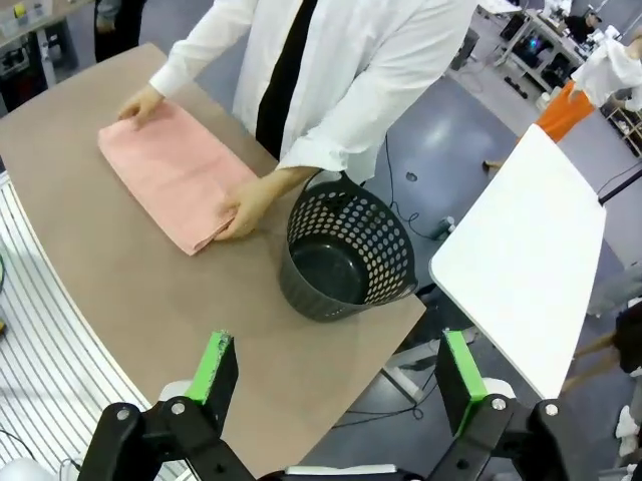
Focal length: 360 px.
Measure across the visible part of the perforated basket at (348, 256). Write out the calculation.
True size ~ 24.2 cm
Edges: (282, 263), (400, 224)
Apparent size = sqrt((400 - 282)**2 + (263 - 224)**2) = 124 px
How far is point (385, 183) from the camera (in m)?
2.168
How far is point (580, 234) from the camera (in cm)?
122.6
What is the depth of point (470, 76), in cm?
321.9
